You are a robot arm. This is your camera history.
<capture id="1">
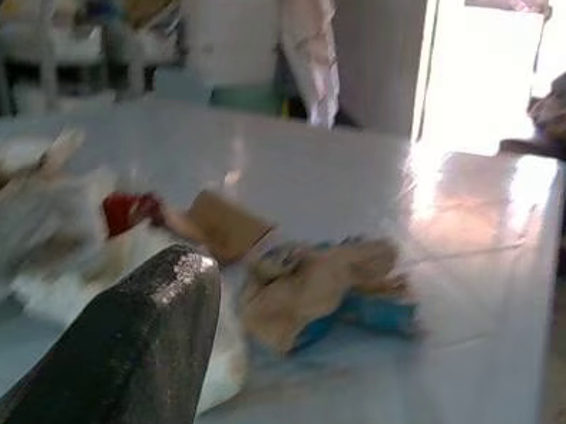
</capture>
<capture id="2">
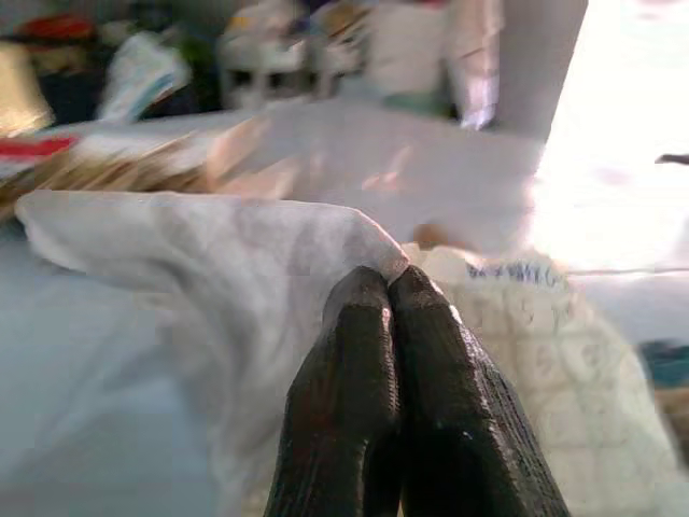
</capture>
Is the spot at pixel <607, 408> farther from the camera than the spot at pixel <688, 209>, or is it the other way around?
the spot at pixel <688, 209>
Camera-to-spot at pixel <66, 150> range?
38.6 centimetres
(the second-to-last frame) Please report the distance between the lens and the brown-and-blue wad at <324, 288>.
31.4 centimetres
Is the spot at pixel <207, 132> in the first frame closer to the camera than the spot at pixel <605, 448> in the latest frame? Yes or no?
no
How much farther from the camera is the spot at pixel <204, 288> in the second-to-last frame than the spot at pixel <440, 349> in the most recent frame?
2.9 centimetres
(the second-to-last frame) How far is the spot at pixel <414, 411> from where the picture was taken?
27.2 centimetres
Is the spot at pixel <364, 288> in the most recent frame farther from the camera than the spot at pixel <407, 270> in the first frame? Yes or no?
no
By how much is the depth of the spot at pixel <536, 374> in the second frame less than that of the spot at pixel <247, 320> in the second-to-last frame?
21.2 centimetres
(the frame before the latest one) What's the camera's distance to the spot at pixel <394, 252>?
36.9 centimetres
